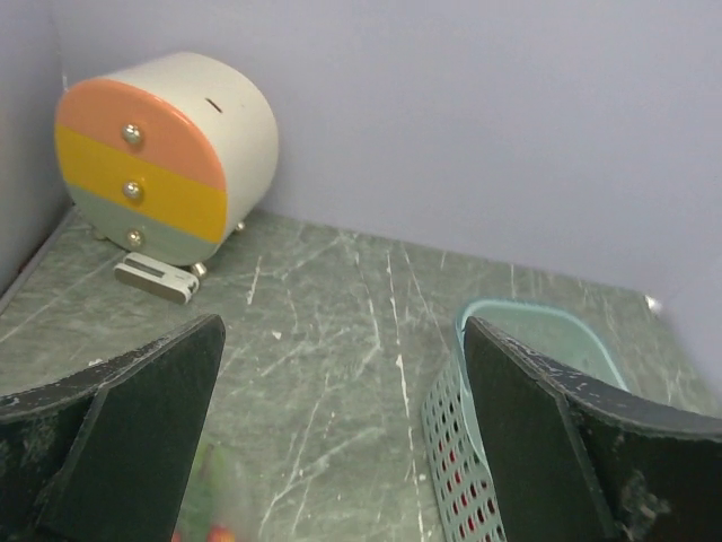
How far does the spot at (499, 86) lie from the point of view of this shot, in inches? 25.5 inches from the camera.
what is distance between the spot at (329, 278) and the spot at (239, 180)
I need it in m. I'd say 0.233 meters.
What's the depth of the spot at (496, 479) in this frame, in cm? It's 11.0 centimeters away.
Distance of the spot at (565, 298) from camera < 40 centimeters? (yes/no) no
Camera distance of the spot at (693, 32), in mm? 599 millimeters from the camera.
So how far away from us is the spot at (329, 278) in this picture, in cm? Close to 71.8 centimeters.
